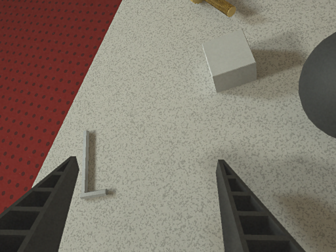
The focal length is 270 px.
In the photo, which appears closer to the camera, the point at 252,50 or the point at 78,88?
the point at 252,50

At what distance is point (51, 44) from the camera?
141.3cm

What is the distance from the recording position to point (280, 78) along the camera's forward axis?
0.172 m

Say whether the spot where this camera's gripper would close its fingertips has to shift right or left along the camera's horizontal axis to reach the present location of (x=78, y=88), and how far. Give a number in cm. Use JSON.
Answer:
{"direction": "left", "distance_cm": 39.7}

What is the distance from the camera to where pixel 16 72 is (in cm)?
141.2

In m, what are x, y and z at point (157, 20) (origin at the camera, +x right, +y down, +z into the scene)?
(-0.008, -0.086, 0.222)

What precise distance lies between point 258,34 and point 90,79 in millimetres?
130

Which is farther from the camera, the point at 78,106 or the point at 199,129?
the point at 78,106

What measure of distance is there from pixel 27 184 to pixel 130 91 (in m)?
1.113

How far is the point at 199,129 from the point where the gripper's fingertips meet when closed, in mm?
49

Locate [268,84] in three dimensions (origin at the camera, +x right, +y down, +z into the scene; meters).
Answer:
(0.063, -0.026, 0.173)

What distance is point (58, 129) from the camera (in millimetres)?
1190

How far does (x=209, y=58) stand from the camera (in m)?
0.169

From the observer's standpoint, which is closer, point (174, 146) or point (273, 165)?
point (273, 165)

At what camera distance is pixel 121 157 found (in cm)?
18.4

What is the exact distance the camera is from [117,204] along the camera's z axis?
173 millimetres

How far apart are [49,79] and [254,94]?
132.7 cm

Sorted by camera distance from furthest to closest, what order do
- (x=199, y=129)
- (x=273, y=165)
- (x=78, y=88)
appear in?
(x=78, y=88) > (x=199, y=129) > (x=273, y=165)

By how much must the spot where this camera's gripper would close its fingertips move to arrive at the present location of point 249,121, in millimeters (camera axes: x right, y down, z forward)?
(61, -23, 25)

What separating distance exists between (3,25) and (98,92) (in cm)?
175.7

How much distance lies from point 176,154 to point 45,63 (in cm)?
138.8

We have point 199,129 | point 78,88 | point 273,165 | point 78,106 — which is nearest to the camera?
point 273,165

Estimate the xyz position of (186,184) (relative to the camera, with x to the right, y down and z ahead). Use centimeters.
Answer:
(1.1, 3.5, 16.5)

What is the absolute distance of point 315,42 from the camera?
0.571ft

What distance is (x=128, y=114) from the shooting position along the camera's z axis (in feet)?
0.642

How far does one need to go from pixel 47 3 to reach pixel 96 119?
164.6 centimetres
